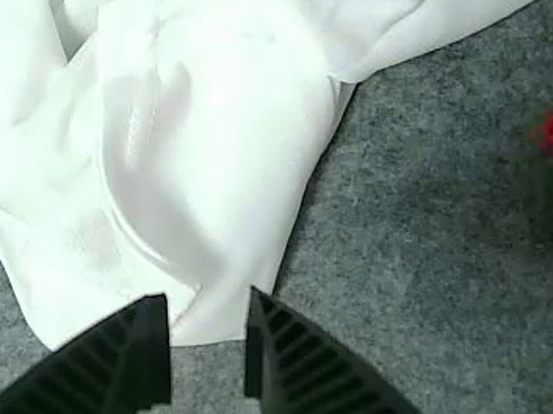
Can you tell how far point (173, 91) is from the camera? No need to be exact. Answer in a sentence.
In camera coordinates, point (173, 91) has a depth of 8 inches.

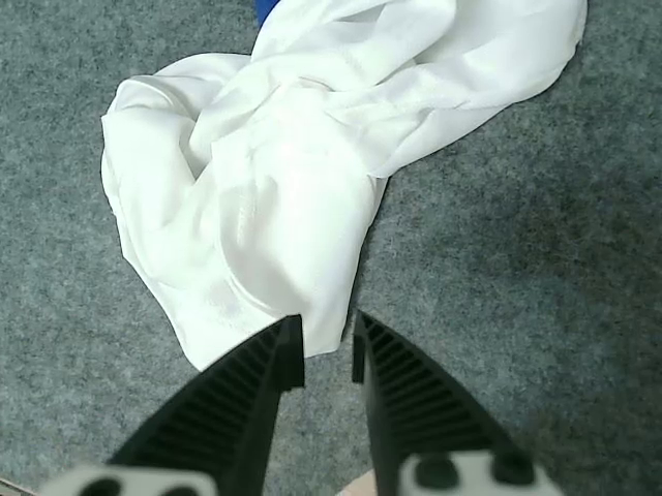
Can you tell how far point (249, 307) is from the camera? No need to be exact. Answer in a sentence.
In camera coordinates, point (249, 307) has a depth of 8 inches.

